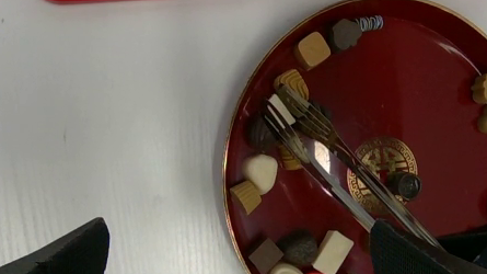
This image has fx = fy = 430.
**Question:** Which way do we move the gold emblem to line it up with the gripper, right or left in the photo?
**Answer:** left

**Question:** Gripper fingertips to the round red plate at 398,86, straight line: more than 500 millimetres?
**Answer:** No

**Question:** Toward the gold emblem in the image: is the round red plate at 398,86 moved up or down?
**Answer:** down

